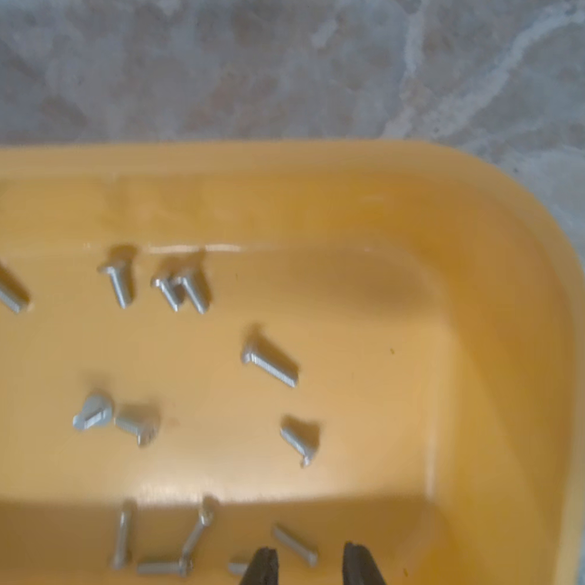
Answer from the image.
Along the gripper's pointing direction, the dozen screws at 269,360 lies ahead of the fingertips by 7.5 centimetres.
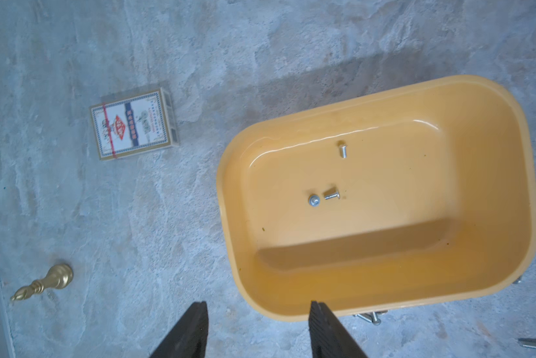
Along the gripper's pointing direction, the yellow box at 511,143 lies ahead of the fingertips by 10.2 centimetres.
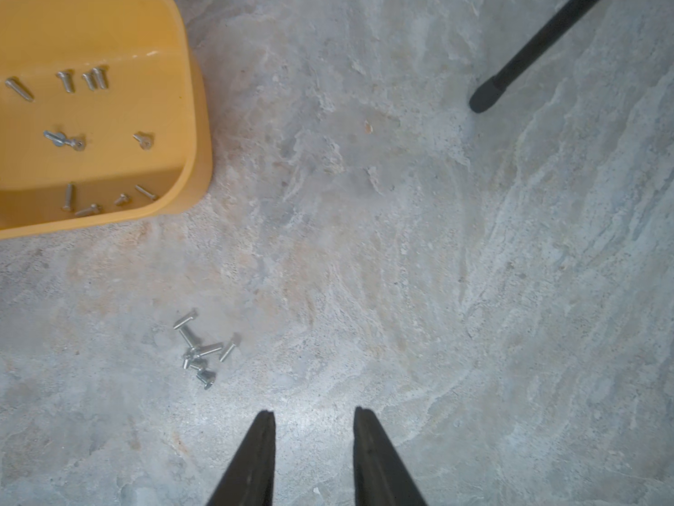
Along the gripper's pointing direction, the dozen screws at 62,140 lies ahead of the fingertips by 23.1 centimetres.
